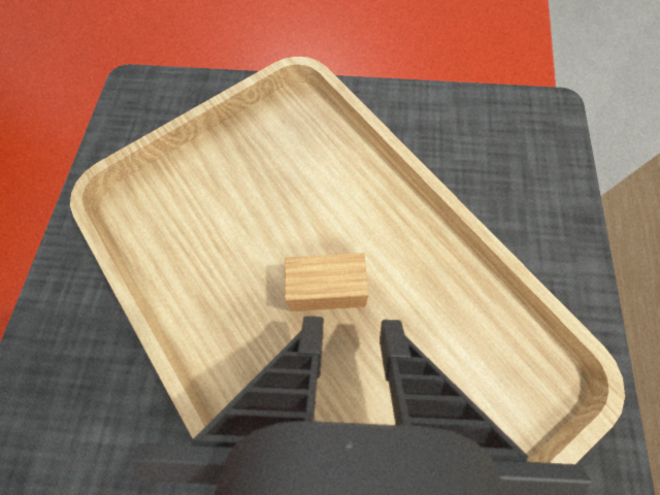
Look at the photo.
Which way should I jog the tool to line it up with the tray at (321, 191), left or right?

Left

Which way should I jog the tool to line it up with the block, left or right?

Left

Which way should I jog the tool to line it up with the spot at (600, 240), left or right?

Right

